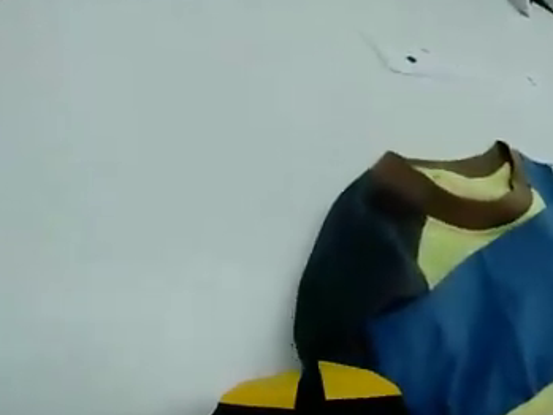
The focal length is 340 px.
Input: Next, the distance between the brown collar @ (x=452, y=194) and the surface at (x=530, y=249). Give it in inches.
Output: 2.7 inches
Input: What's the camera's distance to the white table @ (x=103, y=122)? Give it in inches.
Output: 7.3 inches
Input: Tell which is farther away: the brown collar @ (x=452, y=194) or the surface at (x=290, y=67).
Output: The surface at (x=290, y=67)
